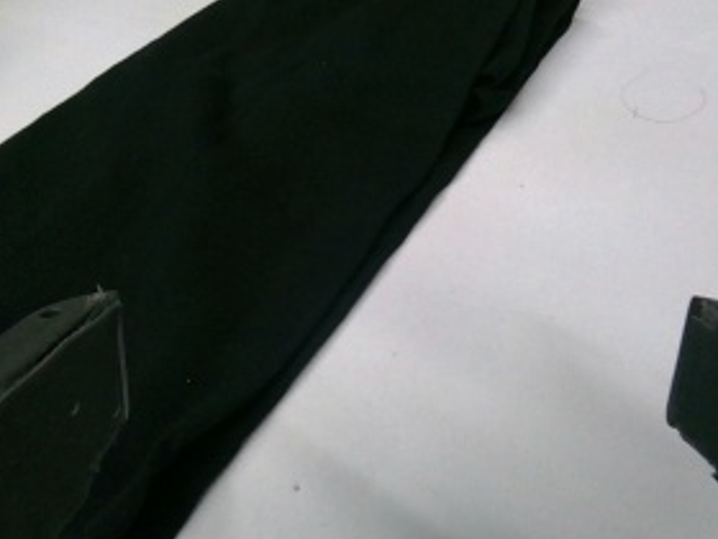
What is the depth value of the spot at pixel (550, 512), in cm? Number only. 13.9
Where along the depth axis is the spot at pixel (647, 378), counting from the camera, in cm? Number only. 15.6
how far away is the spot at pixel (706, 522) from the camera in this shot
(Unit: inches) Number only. 5.2
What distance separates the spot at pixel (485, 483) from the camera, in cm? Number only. 14.6
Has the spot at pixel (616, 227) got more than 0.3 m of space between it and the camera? no
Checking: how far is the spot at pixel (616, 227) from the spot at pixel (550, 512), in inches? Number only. 3.9
